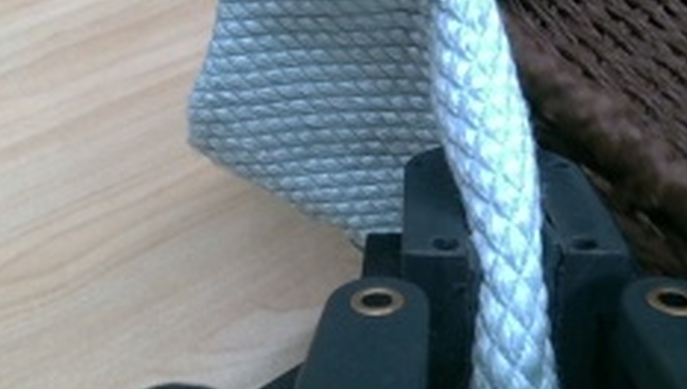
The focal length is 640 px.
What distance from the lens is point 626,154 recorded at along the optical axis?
9.4cm

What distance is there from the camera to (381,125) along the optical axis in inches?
4.83

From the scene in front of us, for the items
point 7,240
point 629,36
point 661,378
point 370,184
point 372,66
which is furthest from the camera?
point 629,36

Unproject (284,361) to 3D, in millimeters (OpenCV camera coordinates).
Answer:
(-17, 49, 196)

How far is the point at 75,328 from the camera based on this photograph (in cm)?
20.2

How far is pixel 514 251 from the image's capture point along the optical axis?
0.260 feet

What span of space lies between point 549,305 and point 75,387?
0.516ft

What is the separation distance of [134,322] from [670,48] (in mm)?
225

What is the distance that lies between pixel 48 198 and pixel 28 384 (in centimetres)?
6.2

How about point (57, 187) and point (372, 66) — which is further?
point (57, 187)

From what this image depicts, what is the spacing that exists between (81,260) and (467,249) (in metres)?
0.166

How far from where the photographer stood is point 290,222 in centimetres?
21.9

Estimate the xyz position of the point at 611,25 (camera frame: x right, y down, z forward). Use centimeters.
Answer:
(11.2, -7.1, 25.2)

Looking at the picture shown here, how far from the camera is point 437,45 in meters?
0.091

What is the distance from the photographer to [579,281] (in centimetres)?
7.6

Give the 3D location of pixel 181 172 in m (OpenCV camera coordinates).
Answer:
(-0.056, -0.008, 0.230)

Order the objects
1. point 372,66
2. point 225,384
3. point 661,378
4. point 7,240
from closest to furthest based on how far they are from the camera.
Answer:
point 661,378 → point 372,66 → point 225,384 → point 7,240

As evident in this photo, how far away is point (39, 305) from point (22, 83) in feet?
0.302

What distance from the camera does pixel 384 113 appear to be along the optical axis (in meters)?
0.120

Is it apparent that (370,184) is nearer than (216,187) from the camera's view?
Yes

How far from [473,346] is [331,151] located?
62 millimetres

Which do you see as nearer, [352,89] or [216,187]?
[352,89]

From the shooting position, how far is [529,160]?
0.084 m
